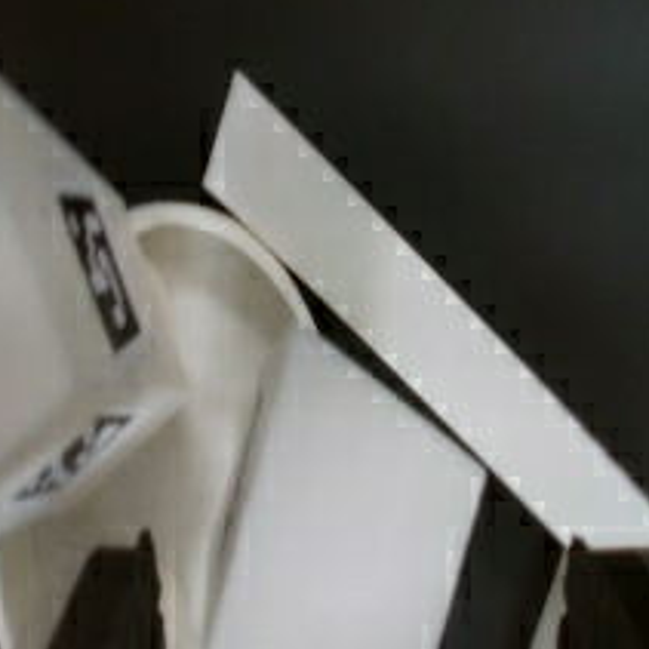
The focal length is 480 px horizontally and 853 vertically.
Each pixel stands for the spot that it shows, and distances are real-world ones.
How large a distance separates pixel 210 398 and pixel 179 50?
0.066m

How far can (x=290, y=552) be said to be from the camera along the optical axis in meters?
0.078

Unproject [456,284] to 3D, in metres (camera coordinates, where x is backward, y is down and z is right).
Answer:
(-0.176, -0.008, 0.048)

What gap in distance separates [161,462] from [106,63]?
76 millimetres

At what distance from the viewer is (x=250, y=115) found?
5.30 inches

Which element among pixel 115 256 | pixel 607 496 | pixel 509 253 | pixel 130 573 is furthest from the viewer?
pixel 509 253

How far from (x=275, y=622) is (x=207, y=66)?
0.116m

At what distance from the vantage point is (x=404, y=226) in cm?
17.3

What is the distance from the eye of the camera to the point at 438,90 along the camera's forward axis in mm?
172

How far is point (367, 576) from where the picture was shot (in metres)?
0.080

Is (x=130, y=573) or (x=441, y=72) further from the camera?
(x=441, y=72)

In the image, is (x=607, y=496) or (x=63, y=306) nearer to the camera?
(x=63, y=306)

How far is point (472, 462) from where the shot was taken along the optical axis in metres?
0.081

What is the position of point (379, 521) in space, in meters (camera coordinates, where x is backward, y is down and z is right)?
(-0.079, 0.018, 0.009)

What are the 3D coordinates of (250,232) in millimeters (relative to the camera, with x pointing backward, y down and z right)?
(-141, -15, -21)

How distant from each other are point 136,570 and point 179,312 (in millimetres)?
91

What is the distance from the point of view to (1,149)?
76 mm

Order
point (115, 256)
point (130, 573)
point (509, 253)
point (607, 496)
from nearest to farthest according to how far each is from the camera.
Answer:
point (130, 573) → point (115, 256) → point (607, 496) → point (509, 253)

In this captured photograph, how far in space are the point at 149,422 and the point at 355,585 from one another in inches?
3.00

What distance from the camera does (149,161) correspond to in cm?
16.2

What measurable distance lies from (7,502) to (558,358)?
17.4cm

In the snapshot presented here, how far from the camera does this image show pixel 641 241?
0.605 feet

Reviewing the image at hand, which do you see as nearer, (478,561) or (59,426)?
(59,426)
